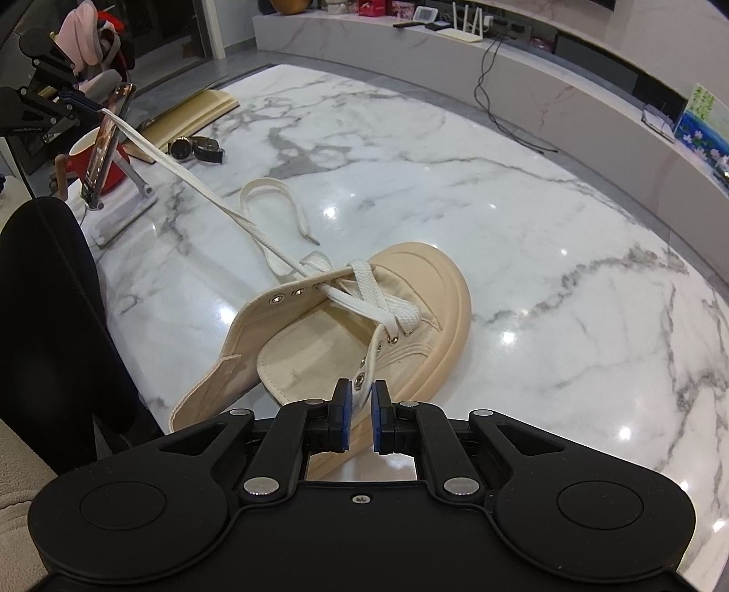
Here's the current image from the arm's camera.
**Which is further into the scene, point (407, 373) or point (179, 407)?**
point (407, 373)

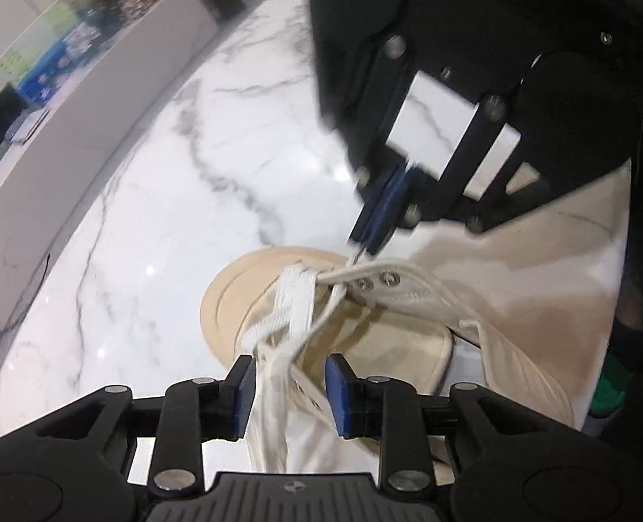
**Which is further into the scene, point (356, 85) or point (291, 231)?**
point (291, 231)

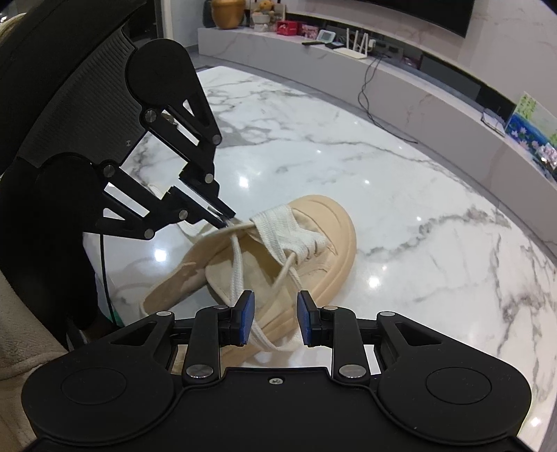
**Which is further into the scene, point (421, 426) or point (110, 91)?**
point (110, 91)

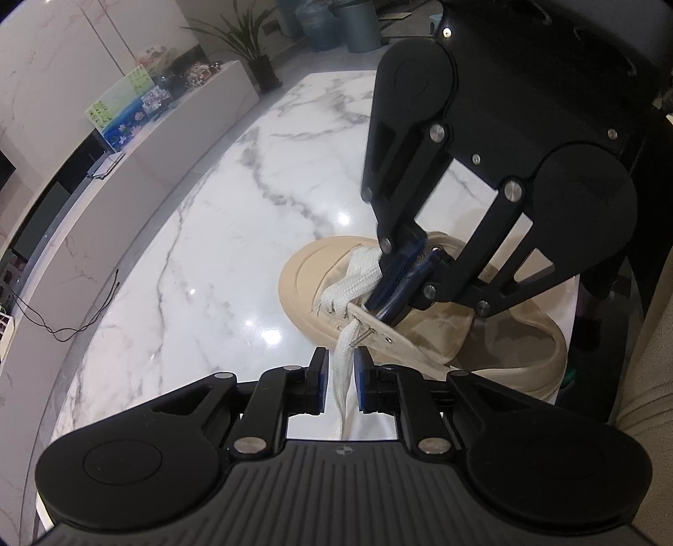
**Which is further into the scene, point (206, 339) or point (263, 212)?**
point (263, 212)

